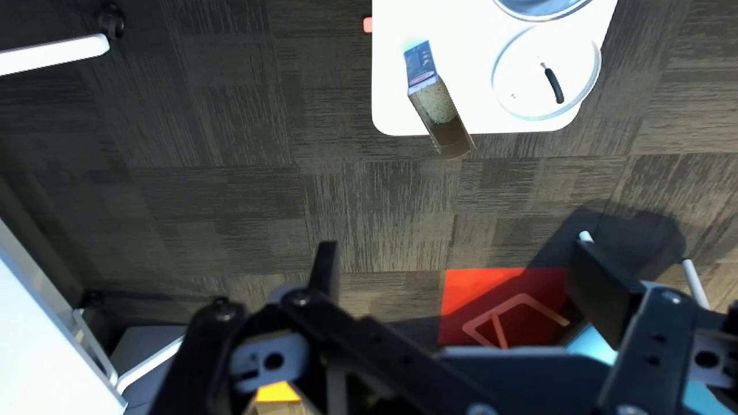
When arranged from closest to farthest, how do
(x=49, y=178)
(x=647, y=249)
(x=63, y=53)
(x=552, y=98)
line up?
(x=552, y=98), (x=63, y=53), (x=49, y=178), (x=647, y=249)

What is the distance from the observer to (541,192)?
162.5 centimetres

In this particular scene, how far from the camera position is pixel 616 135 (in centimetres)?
147.5

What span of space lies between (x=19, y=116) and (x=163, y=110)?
482mm

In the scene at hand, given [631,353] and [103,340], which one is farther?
[103,340]

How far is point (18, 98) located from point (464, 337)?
6.752 feet

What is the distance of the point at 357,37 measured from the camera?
1250 millimetres

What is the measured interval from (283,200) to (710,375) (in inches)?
62.60

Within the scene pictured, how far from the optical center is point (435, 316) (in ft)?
6.979

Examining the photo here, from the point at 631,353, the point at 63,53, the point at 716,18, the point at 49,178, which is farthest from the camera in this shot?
the point at 49,178

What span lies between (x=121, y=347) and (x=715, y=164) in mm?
2696

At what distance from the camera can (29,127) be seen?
56.18 inches

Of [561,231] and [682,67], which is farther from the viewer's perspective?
[561,231]

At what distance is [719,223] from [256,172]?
1.875 m

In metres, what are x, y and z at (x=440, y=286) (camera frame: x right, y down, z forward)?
(0.314, 0.363, 1.979)

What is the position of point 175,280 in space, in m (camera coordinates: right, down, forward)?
(-0.908, 0.327, 1.948)

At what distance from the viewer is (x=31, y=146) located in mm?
1478

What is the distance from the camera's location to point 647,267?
6.256 feet

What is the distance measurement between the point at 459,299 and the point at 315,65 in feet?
4.257

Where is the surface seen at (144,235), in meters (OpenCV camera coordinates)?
(-0.951, 0.109, 1.763)

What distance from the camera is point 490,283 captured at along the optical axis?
6.446 feet

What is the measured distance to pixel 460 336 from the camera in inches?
87.42

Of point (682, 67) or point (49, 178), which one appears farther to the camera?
point (49, 178)
